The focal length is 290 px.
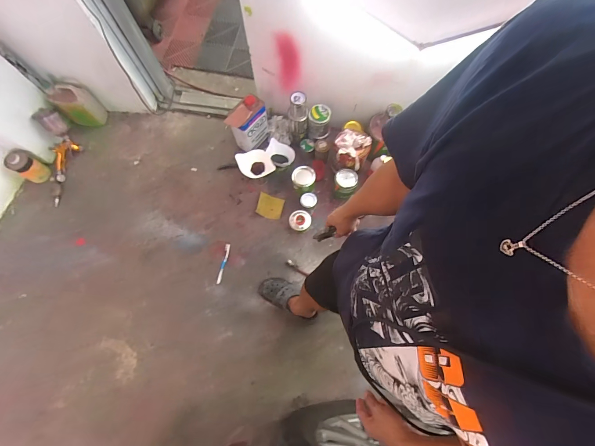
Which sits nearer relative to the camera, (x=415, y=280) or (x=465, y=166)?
(x=465, y=166)

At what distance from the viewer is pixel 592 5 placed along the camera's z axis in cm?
17.1

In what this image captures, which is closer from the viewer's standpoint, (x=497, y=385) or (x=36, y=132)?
(x=497, y=385)

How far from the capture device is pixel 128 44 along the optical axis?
1276 millimetres

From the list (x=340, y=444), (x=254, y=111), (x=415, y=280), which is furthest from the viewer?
(x=254, y=111)

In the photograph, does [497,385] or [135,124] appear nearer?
[497,385]

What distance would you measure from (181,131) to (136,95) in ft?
0.87

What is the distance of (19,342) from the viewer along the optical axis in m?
1.23

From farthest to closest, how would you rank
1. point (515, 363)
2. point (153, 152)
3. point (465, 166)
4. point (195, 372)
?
point (153, 152) → point (195, 372) → point (465, 166) → point (515, 363)

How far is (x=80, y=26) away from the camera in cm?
114.4

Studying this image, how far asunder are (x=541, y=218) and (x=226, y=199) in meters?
1.38

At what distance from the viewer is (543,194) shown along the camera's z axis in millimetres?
165

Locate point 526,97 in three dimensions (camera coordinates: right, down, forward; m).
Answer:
(0.144, -0.079, 0.181)

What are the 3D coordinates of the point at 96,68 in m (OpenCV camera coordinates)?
(-0.933, -0.717, 1.338)

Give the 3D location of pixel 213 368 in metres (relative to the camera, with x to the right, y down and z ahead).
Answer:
(-0.348, 0.603, 1.188)

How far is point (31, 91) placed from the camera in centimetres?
138.3

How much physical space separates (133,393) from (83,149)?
4.022ft

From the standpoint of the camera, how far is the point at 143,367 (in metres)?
1.21

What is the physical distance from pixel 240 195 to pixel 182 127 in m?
0.56

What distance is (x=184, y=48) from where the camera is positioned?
1843 mm

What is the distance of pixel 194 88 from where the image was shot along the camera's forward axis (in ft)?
5.59

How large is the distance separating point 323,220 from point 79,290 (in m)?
1.17

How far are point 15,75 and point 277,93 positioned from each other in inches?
47.00
